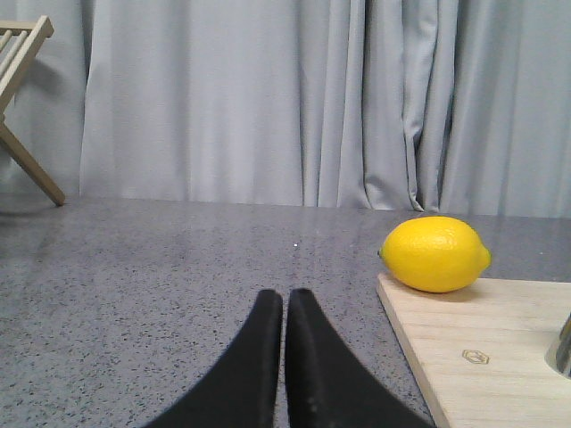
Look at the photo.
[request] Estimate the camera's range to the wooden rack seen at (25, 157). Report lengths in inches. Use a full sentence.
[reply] The range from the camera to the wooden rack seen at (25, 157) is 22.7 in.
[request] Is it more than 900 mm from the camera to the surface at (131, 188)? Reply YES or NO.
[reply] NO
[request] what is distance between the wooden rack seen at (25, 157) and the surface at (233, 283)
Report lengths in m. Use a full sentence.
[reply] The wooden rack seen at (25, 157) and the surface at (233, 283) are 0.348 m apart.
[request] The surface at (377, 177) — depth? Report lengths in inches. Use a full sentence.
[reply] The estimated depth of the surface at (377, 177) from the camera is 29.2 in.
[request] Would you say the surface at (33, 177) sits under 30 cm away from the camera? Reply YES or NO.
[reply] NO
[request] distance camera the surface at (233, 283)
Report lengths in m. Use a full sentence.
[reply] From the viewpoint of this photo, the surface at (233, 283) is 0.434 m away.
